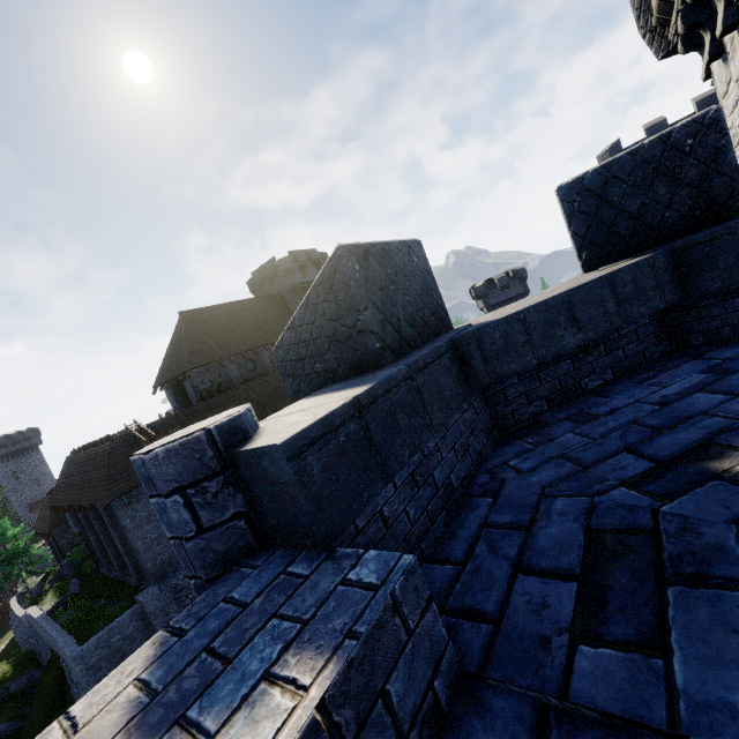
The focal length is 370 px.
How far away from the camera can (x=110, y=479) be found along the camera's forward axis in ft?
72.5

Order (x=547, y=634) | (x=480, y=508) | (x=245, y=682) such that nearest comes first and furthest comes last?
(x=245, y=682)
(x=547, y=634)
(x=480, y=508)

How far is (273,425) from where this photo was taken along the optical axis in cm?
214

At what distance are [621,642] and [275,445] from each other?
4.90 ft

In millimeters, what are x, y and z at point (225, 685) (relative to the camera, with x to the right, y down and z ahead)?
(-443, 972, 1138)

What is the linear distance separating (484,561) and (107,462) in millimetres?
27493

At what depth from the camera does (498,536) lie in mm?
2090

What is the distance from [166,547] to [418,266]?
2678 centimetres

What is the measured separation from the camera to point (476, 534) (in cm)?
221

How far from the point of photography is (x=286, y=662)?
3.71 ft

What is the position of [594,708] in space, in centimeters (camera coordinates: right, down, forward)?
(69, 104, 114)

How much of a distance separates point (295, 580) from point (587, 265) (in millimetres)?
4213

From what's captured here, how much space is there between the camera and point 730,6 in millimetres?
4348

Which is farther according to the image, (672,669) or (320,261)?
(320,261)

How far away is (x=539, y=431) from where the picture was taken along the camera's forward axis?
3211 mm

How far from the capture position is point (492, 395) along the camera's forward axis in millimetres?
3395

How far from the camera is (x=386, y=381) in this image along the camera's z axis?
227 cm

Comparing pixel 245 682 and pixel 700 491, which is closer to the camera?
pixel 245 682

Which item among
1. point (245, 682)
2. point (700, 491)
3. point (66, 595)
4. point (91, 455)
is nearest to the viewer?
point (245, 682)

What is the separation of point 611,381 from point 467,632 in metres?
2.98

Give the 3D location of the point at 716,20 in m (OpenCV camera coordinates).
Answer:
(4.74, -4.77, 5.05)

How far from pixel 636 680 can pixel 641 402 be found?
2340mm
